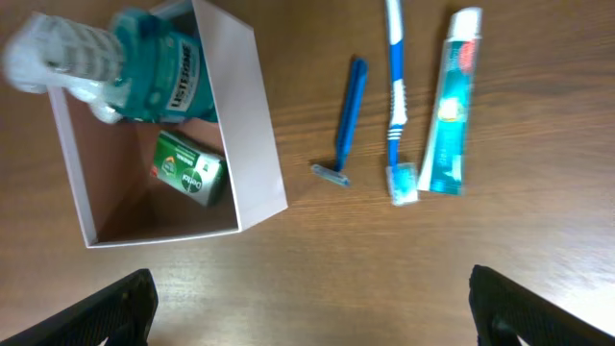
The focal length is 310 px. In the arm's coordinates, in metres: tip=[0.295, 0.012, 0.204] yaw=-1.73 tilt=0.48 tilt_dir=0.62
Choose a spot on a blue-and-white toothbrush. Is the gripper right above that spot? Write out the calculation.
Blue-and-white toothbrush: at (400, 171)
Where the gripper would land: (384, 188)
Gap right in the picture ≈ 0.014 m
Gap up in the picture ≈ 0.018 m
Picture right, in the arm's axes = (cos(yaw), sin(yaw)) = (cos(-1.73), sin(-1.73)) = (-0.159, -0.987)
Picture up, in the arm's axes = (-sin(yaw), cos(yaw)) = (0.987, -0.159)
Move = gap right × picture right + gap up × picture up = 0.014 × (-0.159, -0.987) + 0.018 × (0.987, -0.159) = (0.016, -0.017) m
Target = tip + move = (0.295, 0.012) + (0.016, -0.017) = (0.311, -0.005) m
Length of the move = √(0.016² + (-0.017)²) = 0.023 m
Lined up (within 0.02 m)? 0.023 ≥ 0.02, so no
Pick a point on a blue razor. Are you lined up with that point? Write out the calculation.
Blue razor: at (332, 174)
Where the gripper would land: (384, 188)
Gap right in the picture ≈ -0.050 m
Gap up in the picture ≈ 0.012 m
Picture right, in the arm's axes = (cos(yaw), sin(yaw)) = (cos(-1.73), sin(-1.73)) = (-0.159, -0.987)
Picture up, in the arm's axes = (-sin(yaw), cos(yaw)) = (0.987, -0.159)
Move = gap right × picture right + gap up × picture up = -0.050 × (-0.159, -0.987) + 0.012 × (0.987, -0.159) = (0.020, 0.047) m
Target = tip + move = (0.295, 0.012) + (0.020, 0.047) = (0.315, 0.059) m
Length of the move = √(0.020² + 0.047²) = 0.051 m
Lined up (within 0.02 m)? 0.051 ≥ 0.02, so no
